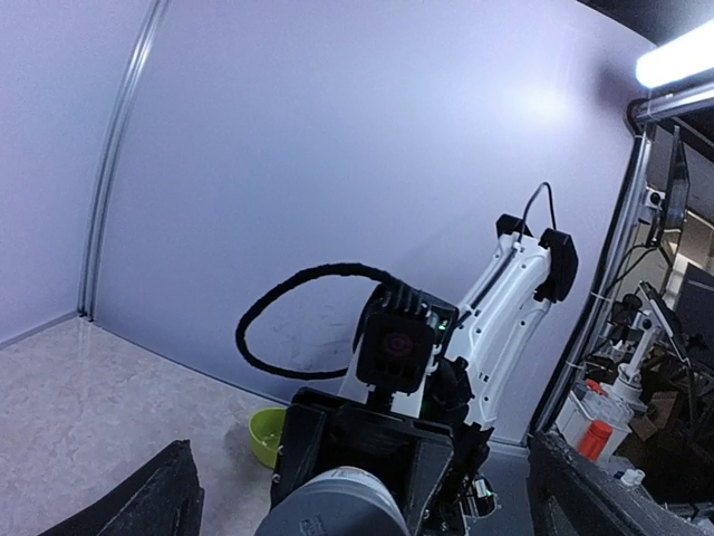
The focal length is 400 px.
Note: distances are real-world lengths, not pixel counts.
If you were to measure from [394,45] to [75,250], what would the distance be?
0.749 metres

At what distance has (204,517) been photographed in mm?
370

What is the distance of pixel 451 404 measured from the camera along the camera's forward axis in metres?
0.313

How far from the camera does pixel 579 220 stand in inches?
26.19

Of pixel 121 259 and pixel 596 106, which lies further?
pixel 121 259

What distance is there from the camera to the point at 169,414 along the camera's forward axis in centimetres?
52.6

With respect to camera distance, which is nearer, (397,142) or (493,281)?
(493,281)

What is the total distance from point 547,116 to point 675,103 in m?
0.248

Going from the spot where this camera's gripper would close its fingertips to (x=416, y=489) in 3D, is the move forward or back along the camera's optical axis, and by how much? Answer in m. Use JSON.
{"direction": "forward", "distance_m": 0.074}

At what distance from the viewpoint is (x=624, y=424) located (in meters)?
0.709

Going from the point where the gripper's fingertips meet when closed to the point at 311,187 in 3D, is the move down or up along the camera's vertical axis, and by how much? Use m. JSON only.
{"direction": "up", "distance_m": 0.195}

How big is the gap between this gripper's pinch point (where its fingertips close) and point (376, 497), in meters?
0.025

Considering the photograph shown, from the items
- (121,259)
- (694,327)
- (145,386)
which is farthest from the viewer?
(694,327)

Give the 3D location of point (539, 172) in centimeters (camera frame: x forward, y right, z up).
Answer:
(65.6, 33.1, 17.5)

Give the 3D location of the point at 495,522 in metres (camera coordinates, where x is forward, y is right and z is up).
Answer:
(0.486, 0.207, -0.382)

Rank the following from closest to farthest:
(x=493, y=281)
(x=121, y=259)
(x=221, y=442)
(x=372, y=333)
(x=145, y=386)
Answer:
(x=372, y=333), (x=493, y=281), (x=221, y=442), (x=145, y=386), (x=121, y=259)

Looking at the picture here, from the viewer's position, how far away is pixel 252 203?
27.52 inches

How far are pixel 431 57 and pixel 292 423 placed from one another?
65.4 cm

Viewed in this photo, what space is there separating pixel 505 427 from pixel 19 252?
3.277 feet

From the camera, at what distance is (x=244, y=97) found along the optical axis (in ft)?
2.182

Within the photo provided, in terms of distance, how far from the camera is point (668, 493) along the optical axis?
65.01 inches

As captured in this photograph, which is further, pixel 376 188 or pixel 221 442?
pixel 376 188

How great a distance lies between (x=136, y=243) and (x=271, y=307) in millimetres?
320

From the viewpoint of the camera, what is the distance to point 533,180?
659 millimetres

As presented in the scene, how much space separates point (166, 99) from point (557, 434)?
1153 millimetres

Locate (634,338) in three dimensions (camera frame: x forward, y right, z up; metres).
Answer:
(0.739, 0.629, -0.160)

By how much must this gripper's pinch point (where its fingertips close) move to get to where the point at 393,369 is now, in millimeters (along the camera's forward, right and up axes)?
(106, 17, -1)
